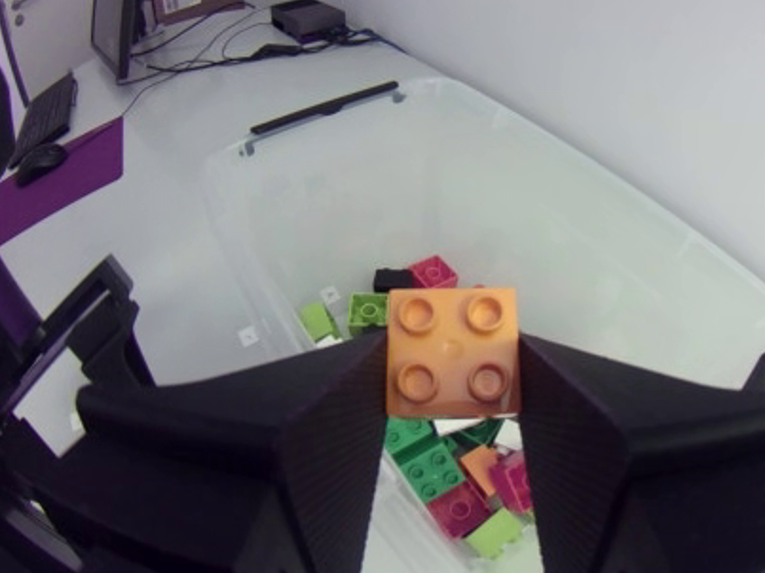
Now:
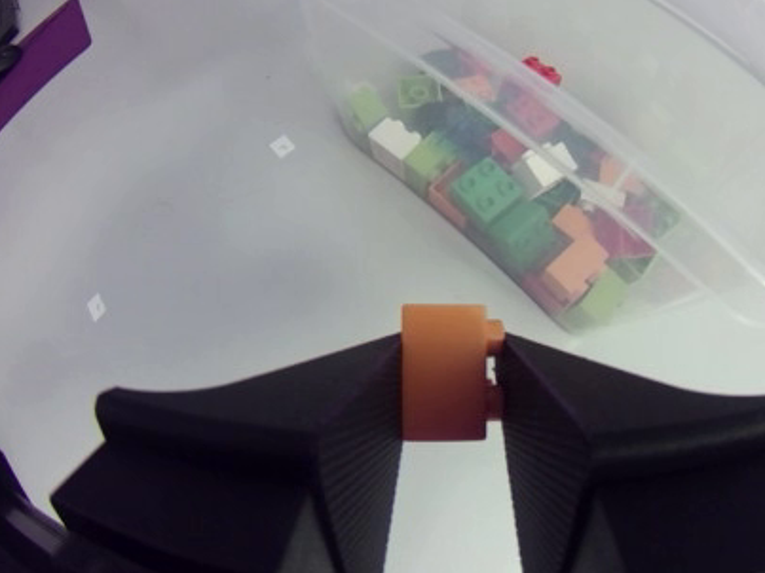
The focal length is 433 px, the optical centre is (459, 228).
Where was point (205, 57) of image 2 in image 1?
[208, 226]
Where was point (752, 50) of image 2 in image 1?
[688, 297]
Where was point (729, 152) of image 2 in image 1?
hidden
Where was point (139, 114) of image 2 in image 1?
[144, 264]
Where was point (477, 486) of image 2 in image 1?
out of view
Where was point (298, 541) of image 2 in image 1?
on the gripper
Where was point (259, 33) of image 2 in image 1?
hidden
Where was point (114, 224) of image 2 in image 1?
hidden
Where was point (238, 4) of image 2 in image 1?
hidden
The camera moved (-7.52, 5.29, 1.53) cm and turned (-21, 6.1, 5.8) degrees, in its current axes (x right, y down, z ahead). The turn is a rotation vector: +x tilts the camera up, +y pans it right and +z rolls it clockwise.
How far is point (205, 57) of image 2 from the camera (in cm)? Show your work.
Match in image 1: (208, 226)
Lens distortion: too large to triangulate
Depth ≈ 35.3 cm
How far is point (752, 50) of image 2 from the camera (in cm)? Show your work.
Match in image 1: (688, 297)
Lens distortion: too large to triangulate
Depth ≈ 19.4 cm
